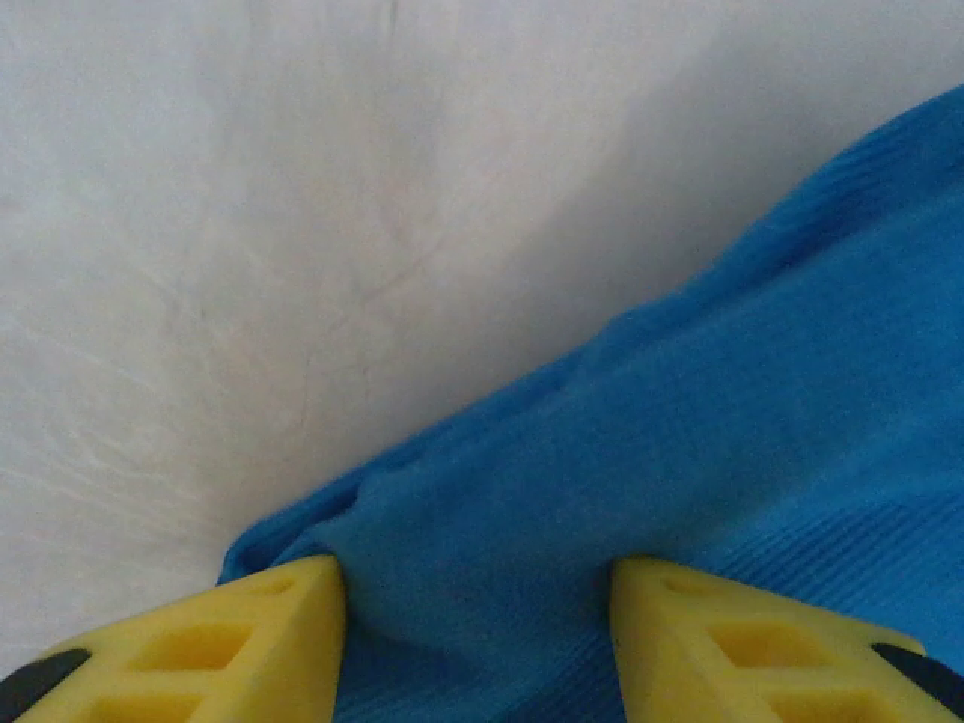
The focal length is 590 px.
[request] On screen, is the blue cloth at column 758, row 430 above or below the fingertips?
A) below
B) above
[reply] B)
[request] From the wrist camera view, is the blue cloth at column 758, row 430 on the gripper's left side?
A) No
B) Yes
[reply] A)
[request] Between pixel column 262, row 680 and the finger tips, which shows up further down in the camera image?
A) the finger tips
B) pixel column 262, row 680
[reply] B)
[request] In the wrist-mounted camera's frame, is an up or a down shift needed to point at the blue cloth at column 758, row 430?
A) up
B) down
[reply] A)
